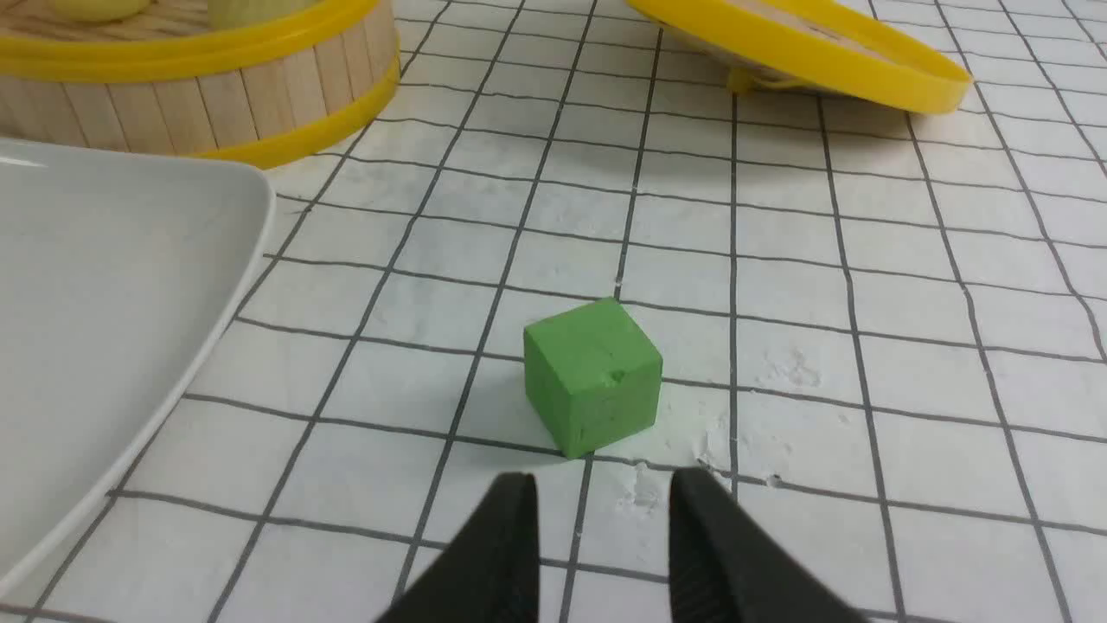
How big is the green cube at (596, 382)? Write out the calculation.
Physical span ≈ 4.6 cm
Endpoints: (567, 312), (620, 438)
Apparent span = √((620 - 567)² + (438 - 312)²) = 137 px
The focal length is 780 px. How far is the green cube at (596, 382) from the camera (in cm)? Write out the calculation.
Distance from the camera = focal length · physical span / apparent span = 780 · 4.6 / 137 = 26.2 cm
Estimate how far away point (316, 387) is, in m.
0.281
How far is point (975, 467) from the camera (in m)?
0.263
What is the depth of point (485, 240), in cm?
34.7
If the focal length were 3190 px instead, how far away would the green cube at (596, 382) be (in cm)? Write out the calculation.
Distance from the camera = focal length · physical span / apparent span = 3190 · 4.6 / 137 = 107.1 cm
